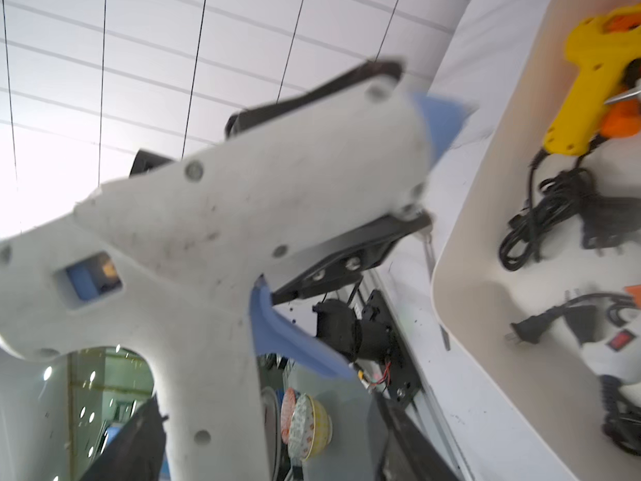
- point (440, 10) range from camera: 64 cm
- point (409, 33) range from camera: 65 cm
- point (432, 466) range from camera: 8 cm
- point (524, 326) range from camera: 40 cm
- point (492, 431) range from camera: 44 cm
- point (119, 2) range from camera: 53 cm
